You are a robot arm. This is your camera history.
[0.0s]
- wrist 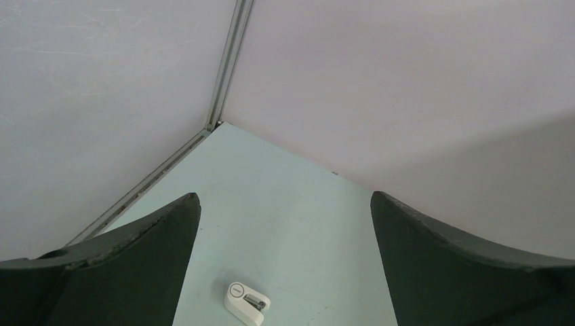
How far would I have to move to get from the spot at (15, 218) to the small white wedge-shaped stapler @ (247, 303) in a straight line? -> 297 millimetres
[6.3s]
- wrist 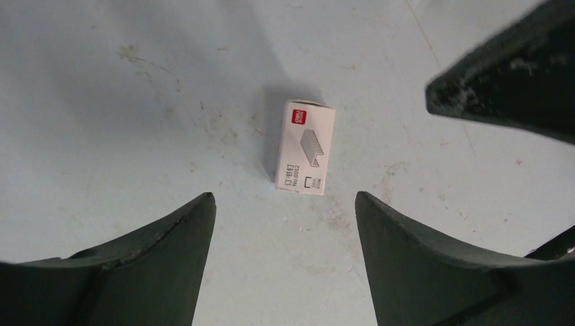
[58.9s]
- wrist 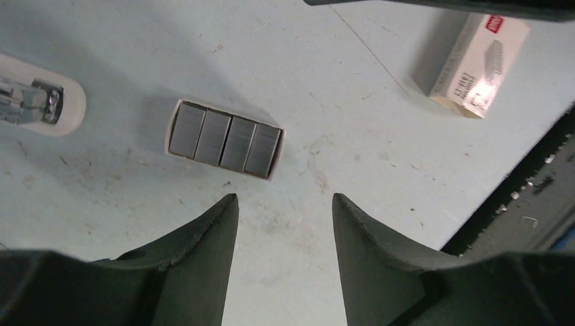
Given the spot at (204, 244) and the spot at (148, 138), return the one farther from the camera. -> The spot at (148, 138)
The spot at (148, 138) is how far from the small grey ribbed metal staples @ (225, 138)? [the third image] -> 43 millimetres
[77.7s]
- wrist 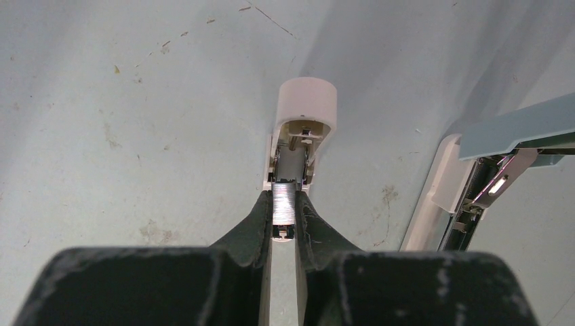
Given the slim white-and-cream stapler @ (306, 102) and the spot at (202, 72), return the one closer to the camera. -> The slim white-and-cream stapler @ (306, 102)
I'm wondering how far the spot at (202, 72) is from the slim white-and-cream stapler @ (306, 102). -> 84 millimetres
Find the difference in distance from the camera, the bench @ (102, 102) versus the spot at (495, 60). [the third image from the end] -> 101 millimetres
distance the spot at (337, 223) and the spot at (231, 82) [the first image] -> 441 millimetres
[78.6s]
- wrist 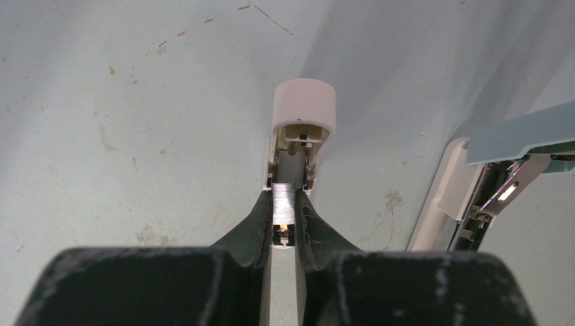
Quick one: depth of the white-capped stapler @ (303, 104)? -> 100 millimetres
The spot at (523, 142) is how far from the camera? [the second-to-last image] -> 125 millimetres
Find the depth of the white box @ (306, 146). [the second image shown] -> 178 millimetres
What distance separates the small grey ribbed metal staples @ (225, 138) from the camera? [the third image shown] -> 150 millimetres
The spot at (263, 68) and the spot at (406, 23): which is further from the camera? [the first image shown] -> The spot at (263, 68)
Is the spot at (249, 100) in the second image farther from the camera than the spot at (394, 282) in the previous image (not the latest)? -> Yes
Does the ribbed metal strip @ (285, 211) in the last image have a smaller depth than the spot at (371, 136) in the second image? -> Yes
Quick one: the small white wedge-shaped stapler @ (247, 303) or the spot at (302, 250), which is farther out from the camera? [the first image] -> The spot at (302, 250)
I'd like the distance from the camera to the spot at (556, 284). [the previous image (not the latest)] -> 211 millimetres
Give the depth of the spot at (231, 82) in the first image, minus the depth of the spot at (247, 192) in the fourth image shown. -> 576 millimetres
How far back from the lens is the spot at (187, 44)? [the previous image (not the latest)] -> 155 millimetres
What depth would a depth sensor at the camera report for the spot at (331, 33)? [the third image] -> 159 millimetres
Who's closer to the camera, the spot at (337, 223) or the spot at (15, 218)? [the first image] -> The spot at (15, 218)
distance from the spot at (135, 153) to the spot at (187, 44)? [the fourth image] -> 68 millimetres
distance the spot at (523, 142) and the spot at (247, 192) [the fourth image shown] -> 140 millimetres
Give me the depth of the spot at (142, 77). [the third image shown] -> 148 millimetres
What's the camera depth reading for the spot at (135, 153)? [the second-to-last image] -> 167 millimetres
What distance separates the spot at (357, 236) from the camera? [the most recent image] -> 182 millimetres
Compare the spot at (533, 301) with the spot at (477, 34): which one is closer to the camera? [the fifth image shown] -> The spot at (477, 34)
